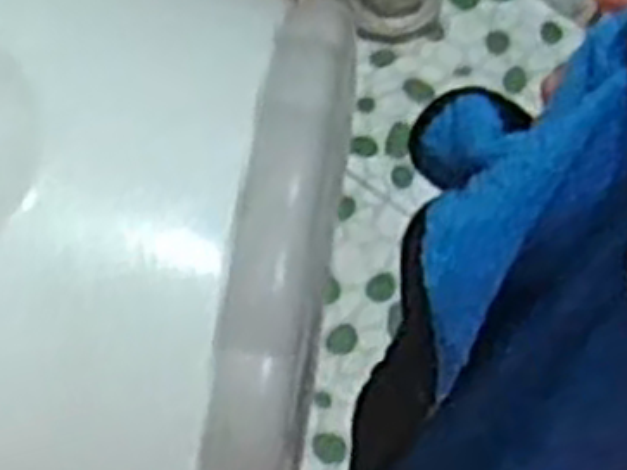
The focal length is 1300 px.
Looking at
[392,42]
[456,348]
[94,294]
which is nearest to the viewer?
[94,294]

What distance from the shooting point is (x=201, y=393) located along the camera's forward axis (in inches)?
13.70

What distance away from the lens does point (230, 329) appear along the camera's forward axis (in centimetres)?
34.9

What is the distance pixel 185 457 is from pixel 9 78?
0.113 meters

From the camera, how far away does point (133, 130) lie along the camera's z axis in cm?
37.3

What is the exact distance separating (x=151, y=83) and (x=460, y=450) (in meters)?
0.171

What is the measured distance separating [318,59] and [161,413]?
0.116 metres

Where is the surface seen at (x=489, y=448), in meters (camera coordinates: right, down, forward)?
(0.060, 0.073, 0.443)

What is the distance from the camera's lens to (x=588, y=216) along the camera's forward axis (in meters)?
0.383

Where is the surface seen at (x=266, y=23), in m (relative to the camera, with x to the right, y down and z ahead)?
(-0.015, -0.066, 0.408)

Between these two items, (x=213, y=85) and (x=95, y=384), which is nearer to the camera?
(x=95, y=384)

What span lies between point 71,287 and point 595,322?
6.42 inches

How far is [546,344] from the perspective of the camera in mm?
411

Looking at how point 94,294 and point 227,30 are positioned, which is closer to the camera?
point 94,294

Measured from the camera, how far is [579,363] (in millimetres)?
412

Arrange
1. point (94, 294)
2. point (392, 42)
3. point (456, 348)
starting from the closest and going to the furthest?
1. point (94, 294)
2. point (456, 348)
3. point (392, 42)

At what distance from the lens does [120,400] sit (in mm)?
345

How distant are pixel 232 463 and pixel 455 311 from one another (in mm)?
79

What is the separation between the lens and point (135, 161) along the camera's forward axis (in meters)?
0.365

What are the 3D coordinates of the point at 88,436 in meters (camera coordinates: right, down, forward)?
(-0.060, 0.054, 0.346)

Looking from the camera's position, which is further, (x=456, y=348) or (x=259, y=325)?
(x=456, y=348)

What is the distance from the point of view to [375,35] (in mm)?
1053
